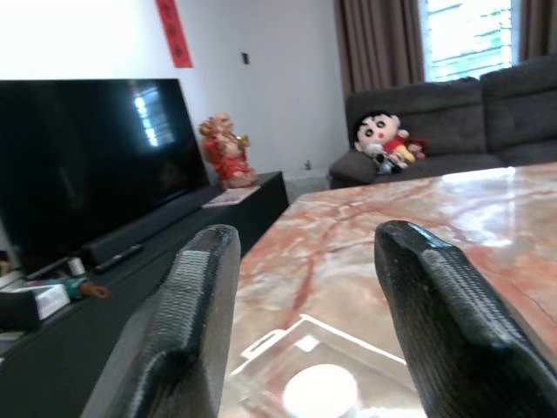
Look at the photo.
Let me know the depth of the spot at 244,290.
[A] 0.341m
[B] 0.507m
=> B
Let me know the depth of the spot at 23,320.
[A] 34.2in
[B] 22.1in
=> A
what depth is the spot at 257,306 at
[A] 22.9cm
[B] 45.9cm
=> B
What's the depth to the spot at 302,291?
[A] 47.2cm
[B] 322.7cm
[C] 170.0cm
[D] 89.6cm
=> A
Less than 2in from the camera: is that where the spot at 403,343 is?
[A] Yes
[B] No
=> B
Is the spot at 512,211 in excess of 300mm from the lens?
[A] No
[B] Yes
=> B
